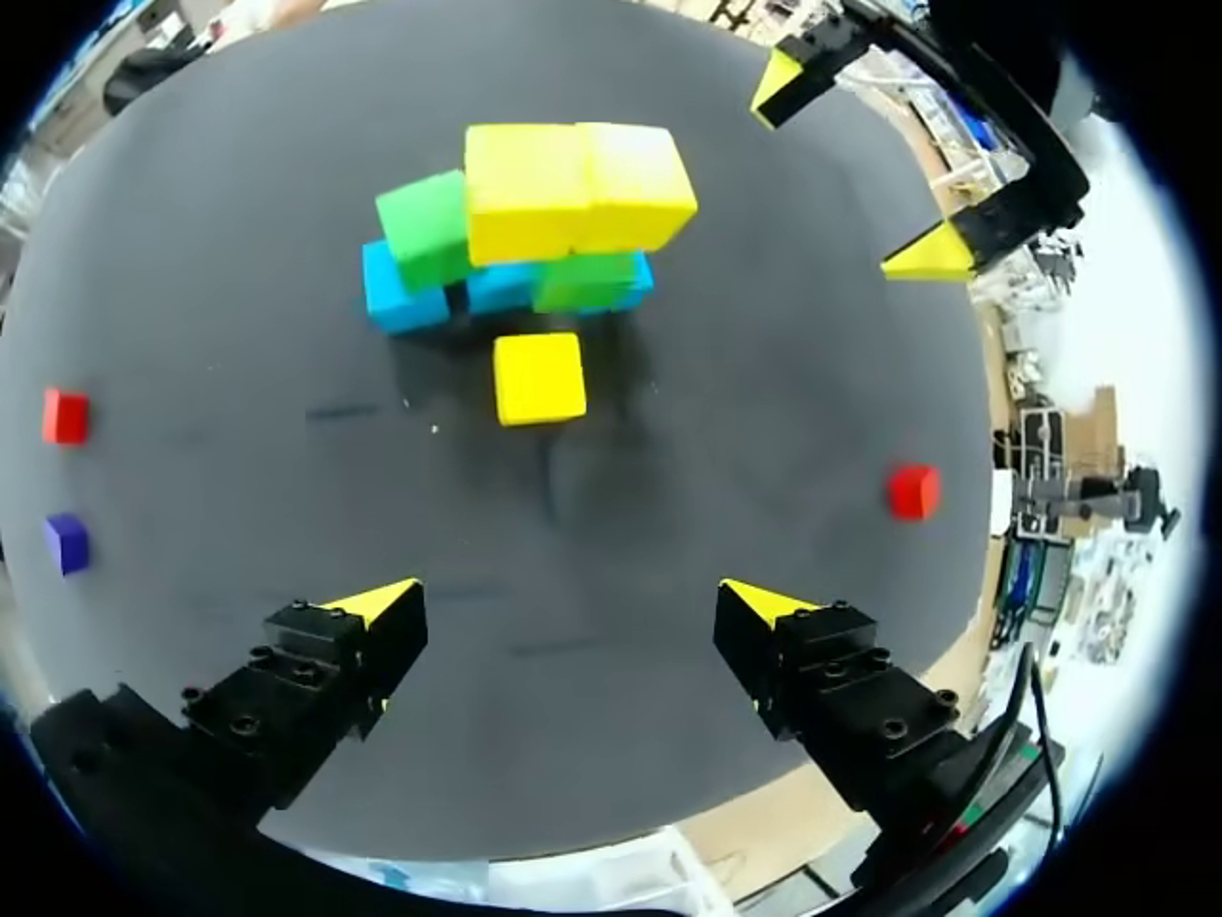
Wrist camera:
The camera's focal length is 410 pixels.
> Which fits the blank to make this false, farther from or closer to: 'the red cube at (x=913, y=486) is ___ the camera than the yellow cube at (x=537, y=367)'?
Closer to.
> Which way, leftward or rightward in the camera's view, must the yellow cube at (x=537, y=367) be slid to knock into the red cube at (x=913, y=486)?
Rightward.
